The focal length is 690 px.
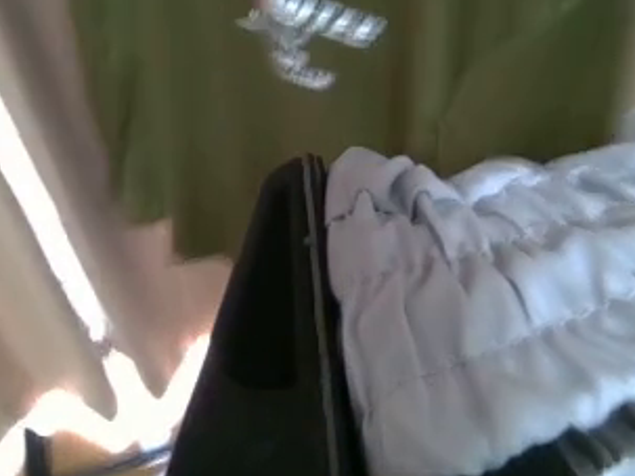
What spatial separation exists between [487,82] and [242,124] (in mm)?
244

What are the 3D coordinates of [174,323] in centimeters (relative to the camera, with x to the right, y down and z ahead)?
(-22.3, 13.2, 105.1)

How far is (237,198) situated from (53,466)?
26.56 inches

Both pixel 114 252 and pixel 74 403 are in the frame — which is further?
pixel 74 403

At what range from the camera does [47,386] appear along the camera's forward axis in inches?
43.25

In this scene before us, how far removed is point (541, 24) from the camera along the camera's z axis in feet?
1.22

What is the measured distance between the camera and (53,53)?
640 mm

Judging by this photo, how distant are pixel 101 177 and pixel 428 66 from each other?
18.37 inches

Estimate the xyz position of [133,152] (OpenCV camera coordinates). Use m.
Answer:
(-0.202, -0.093, 0.731)

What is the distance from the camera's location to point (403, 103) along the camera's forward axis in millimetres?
479

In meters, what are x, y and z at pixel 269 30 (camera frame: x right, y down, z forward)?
(-0.037, -0.153, 0.498)

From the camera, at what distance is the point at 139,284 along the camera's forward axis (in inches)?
37.02

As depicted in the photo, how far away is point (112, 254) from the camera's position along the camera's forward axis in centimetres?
86.6

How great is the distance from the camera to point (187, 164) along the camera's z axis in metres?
0.66

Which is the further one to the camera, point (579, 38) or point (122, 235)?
point (122, 235)

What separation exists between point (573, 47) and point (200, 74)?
306 millimetres

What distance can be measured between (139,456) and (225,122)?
70.3 cm

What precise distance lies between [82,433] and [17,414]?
11.5 centimetres

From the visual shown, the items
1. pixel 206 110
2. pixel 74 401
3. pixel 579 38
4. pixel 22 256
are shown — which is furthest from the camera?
pixel 74 401

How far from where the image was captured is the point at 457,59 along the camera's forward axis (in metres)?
0.42

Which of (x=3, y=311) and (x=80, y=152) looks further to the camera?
(x=3, y=311)

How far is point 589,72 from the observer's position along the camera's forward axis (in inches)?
14.88

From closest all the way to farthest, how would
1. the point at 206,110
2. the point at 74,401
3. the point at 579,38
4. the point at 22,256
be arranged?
the point at 579,38, the point at 206,110, the point at 22,256, the point at 74,401
